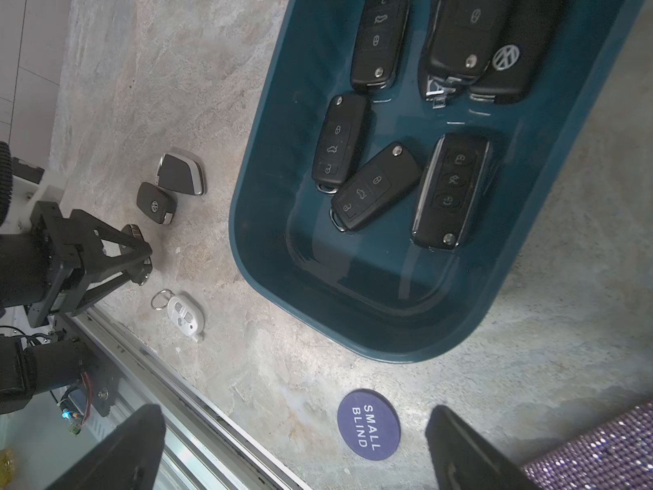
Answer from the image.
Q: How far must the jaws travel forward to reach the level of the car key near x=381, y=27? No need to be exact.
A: It's 0.18 metres.
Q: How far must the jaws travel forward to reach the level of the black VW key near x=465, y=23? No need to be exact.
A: It's 0.13 metres.
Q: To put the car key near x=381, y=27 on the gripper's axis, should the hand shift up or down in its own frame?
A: It's up in the gripper's frame.
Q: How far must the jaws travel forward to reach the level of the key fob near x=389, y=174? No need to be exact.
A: It's 0.14 metres.
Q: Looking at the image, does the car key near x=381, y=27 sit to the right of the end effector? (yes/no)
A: yes
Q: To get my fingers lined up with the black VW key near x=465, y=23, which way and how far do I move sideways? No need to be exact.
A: Just about 0.09 metres right.
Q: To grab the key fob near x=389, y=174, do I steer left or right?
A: It's right for the key fob near x=389, y=174.
